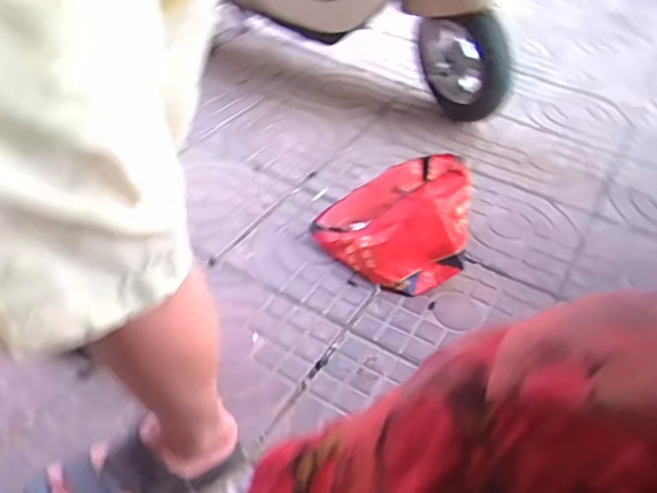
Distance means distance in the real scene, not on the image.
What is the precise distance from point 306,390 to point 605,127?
1556mm

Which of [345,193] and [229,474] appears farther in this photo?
[345,193]

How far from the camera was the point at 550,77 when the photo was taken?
6.733 feet

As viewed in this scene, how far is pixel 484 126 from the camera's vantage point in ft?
5.76

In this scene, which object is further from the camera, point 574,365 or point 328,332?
point 328,332

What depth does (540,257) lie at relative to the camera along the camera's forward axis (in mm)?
1308

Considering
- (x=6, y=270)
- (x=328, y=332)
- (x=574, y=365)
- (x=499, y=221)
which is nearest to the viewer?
(x=574, y=365)

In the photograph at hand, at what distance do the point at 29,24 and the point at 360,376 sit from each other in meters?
0.82

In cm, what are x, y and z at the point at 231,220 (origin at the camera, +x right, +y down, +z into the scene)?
(-21.5, -5.7, 132.0)

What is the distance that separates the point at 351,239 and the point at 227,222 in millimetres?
295

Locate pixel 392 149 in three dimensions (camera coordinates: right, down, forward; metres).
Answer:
(0.169, -0.255, 1.571)

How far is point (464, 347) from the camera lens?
0.23 m

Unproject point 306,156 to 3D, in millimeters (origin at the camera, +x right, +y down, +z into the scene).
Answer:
(-55, -227, 1498)

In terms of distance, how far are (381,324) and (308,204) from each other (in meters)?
0.40

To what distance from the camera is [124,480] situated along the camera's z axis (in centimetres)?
79.4

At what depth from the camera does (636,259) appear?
1322 millimetres

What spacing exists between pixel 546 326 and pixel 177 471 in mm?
723

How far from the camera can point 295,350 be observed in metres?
1.05

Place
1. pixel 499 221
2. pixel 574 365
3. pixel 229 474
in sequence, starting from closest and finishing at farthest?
pixel 574 365
pixel 229 474
pixel 499 221

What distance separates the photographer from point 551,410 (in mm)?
184

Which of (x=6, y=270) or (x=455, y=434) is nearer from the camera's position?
(x=455, y=434)

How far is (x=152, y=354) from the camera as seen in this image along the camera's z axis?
569 millimetres

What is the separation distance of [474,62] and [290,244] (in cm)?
79.4
